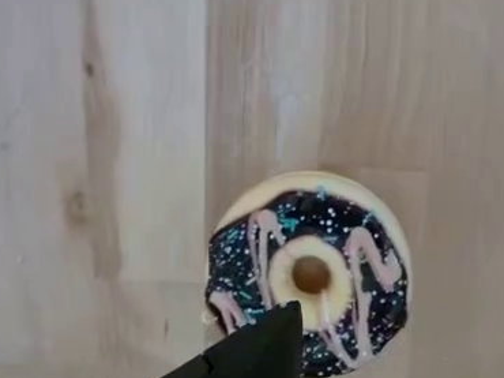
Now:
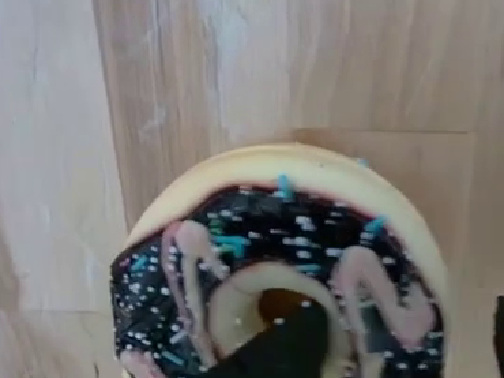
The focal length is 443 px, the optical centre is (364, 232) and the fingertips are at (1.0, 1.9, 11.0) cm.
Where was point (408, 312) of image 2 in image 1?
[386, 267]
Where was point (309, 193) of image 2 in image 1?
[335, 196]
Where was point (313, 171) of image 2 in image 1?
[337, 184]
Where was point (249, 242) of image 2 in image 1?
[299, 222]
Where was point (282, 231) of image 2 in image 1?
[319, 216]
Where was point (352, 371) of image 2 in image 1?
[352, 305]
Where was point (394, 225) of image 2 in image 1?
[384, 218]
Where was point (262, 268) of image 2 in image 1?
[303, 239]
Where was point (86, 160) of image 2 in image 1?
[184, 177]
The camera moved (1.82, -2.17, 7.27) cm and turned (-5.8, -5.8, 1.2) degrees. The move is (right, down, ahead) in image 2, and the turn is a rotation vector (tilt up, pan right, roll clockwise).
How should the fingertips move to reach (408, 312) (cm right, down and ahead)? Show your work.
Match in image 1: (386, 267)
Lens distortion: small
Without the rotation = (386, 267) rotated by (5.8, 5.8, -1.2) degrees = (432, 221)
Parallax in y = 221 - 312 = -91 px
Pixels from centre = 221 - 232 = -11 px
Depth = (focal length * move down - pixels from centre * move ahead) / parallax = (443 * (-2.17) - (-11) * 7.27) / (-91) = (-961.31 - (-79.97)) / (-91) = -881.34 / (-91) = 9.7 cm
Right of the camera = (x - centre x) * depth / focal length = (408 - 364) * 9.7 / 443 = 1.0 cm
Down from the camera = (y - centre y) * depth / focal length = (312 - 232) * 9.7 / 443 = 1.8 cm
From the fingertips = (right, down, depth) - fingertips = (1.0, 1.8, 9.7) - (1.0, 1.9, 11.0) = (0.0, -0.1, -1.3) cm
Between the fingers? yes
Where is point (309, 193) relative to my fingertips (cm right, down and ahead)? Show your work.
Match in image 1: (335, 196)
Lens distortion: small
Without the rotation = (335, 196) rotated by (5.8, 5.8, -1.2) degrees = (379, 151)
Parallax in x = 379 - 309 = 70 px
Pixels from centre = 379 - 364 = 15 px
Depth = (focal length * move right - pixels from centre * move ahead) / parallax = (443 * 1.82 - 15 * 7.27) / 70 = (806.26 - 109.05) / 70 = 697.21 / 70 = 10.0 cm
Right of the camera = (x - centre x) * depth / focal length = (309 - 364) * 10.0 / 443 = -1.2 cm
Down from the camera = (y - centre y) * depth / focal length = (193 - 232) * 10.0 / 443 = -0.9 cm
From the fingertips = (right, down, depth) - fingertips = (-1.2, -0.9, 10.0) - (1.0, 1.9, 11.0) = (-2.2, -2.8, -1.0) cm
Between the fingers? no
